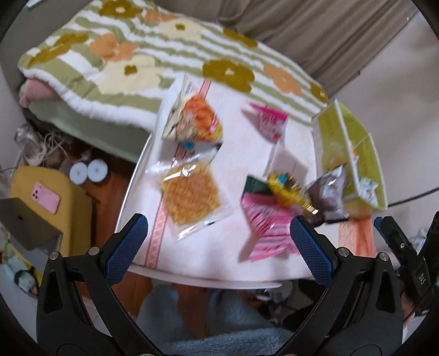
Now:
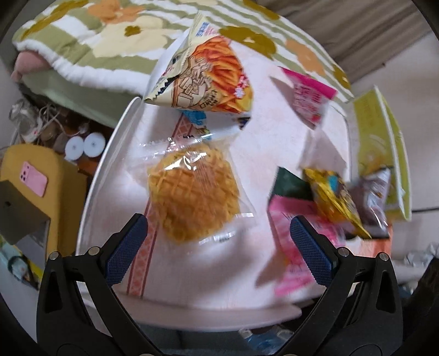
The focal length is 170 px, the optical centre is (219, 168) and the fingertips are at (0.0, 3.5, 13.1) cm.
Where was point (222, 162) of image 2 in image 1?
[206, 172]
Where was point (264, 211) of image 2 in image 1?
[238, 204]
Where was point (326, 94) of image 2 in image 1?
[281, 117]
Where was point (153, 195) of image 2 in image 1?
[165, 192]
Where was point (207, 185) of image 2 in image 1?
[197, 186]
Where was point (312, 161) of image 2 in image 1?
[273, 169]
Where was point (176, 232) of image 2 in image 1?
[179, 215]
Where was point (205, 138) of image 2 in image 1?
[195, 157]
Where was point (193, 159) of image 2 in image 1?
[188, 170]
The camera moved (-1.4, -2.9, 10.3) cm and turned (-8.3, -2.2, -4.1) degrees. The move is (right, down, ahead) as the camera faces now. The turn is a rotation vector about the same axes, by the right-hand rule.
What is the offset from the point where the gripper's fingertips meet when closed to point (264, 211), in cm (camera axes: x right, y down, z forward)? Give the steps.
Same point in image 1: (238, 204)
Lens distortion: small
With the camera's turn undone = (238, 204) rotated by (8.3, 2.2, 4.1) degrees = (242, 180)
Parallax in y = 180 − 211 = -31 px
Pixels from centre = 180 − 168 = 12 px
Depth = (focal length × move down − pixels from centre × move ahead) / parallax = (170 × (-2.9) − 12 × 10.3) / (-31) = (-493 − 123.6) / (-31) = -616.6 / (-31) = 19.9 cm
Right of the camera ≈ 5.5 cm
Down from the camera ≈ 5.3 cm
Offset = (right, down, depth) − fingertips = (5.5, 5.3, 19.9) − (0.0, 3.5, 13.1) = (5.5, 1.8, 6.8) cm
Would closing now pinch that exact spot? no
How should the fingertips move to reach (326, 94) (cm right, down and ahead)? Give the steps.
Same point in image 1: (281, 117)
Lens distortion: too large to triangulate
Depth ≈ 19.9 cm
Right of the camera ≈ 15.9 cm
Down from the camera ≈ -11.0 cm
Offset = (right, down, depth) − fingertips = (15.9, -11.0, 19.9) − (0.0, 3.5, 13.1) = (15.9, -14.5, 6.8) cm
Would closing now pinch that exact spot? no
